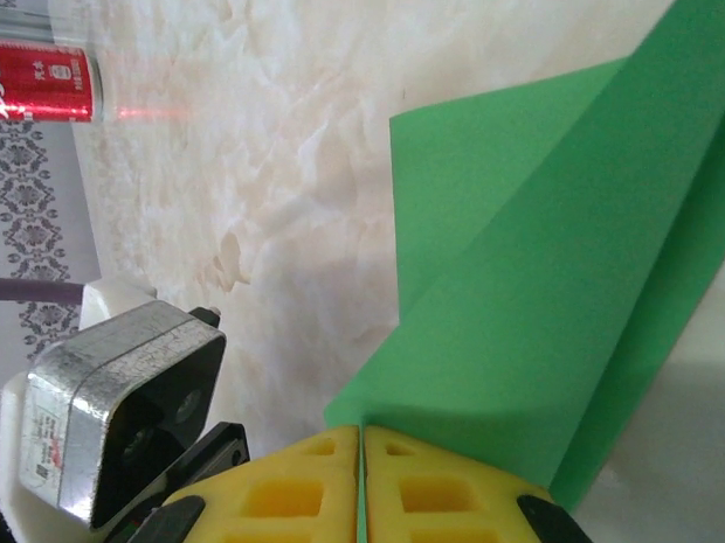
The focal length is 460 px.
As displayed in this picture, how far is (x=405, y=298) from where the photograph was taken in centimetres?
12.3

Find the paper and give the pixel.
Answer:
(534, 305)

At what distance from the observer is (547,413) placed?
7.6 cm

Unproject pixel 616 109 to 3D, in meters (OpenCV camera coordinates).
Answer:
(0.037, -0.024, 0.067)

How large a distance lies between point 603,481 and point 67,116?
19.28 inches

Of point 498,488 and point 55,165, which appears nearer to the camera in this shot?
point 498,488

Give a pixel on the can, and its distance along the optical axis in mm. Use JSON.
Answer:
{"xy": [38, 81], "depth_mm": 385}

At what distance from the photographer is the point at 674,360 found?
0.07m

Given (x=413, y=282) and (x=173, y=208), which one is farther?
(x=173, y=208)

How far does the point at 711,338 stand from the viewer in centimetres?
6.9

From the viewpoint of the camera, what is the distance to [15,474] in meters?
0.11

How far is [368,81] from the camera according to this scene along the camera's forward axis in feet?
0.40

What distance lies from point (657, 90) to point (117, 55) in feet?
1.27

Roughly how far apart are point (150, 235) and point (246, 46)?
0.735 ft

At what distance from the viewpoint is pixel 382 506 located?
0.06 metres

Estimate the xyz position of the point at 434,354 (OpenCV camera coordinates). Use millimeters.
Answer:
(13, 14, 80)

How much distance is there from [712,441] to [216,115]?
207mm

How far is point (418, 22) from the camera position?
10.5cm

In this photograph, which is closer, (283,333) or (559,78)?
(559,78)
